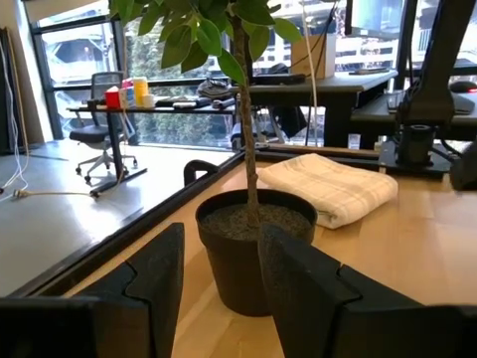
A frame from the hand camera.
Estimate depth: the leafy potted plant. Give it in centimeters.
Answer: 20.9 cm
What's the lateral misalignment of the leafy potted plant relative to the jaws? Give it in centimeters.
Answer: left: 0.9 cm
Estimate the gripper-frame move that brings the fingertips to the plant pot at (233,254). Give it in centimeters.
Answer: right: 2.3 cm / down: 10.2 cm / forward: 15.1 cm
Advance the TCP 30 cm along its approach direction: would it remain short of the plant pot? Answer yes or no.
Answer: no
